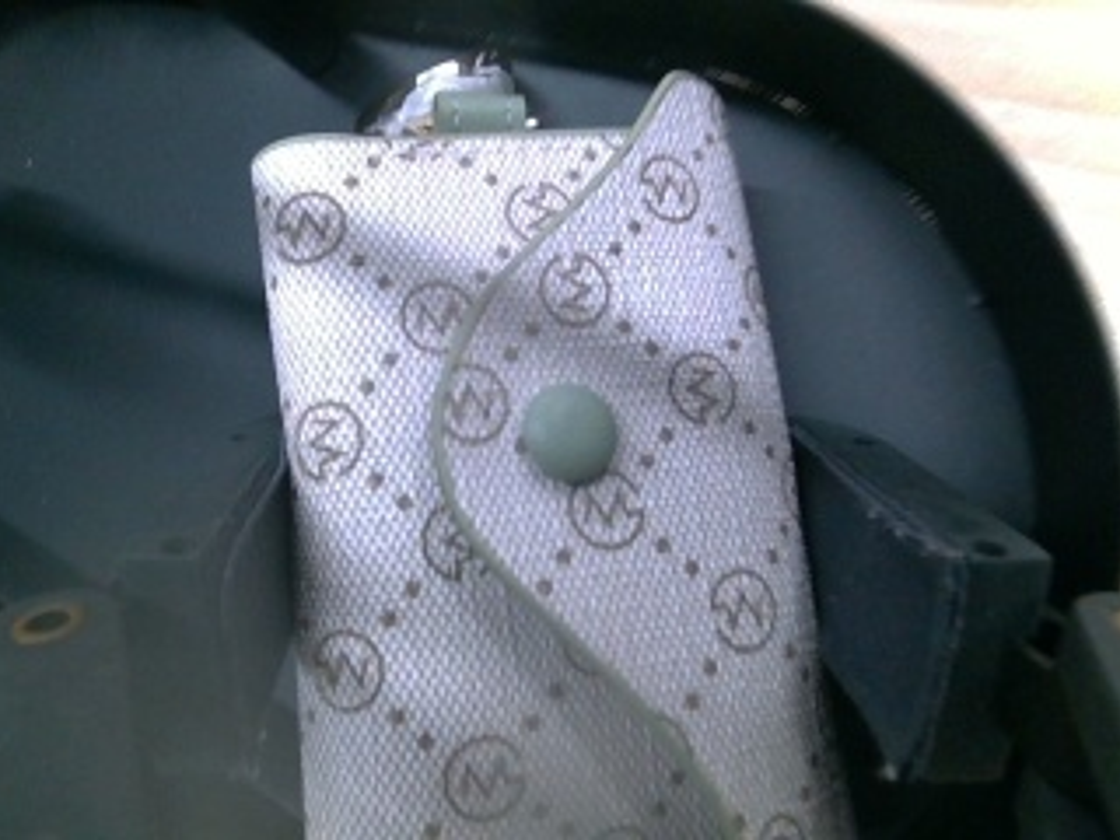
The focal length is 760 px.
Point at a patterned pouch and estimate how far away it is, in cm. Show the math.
Location: (540, 488)
Edge pixels: (295, 494), (787, 454)
Apparent size = sqrt((787 - 295)^2 + (494 - 454)^2) = 494 px
Physical size: about 5.5 cm
Depth = focal length * physical size / apparent size = 760 * 5.5 / 494 = 8.5 cm
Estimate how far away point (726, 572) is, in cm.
8.2
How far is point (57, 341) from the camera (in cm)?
17.9
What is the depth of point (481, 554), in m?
0.079
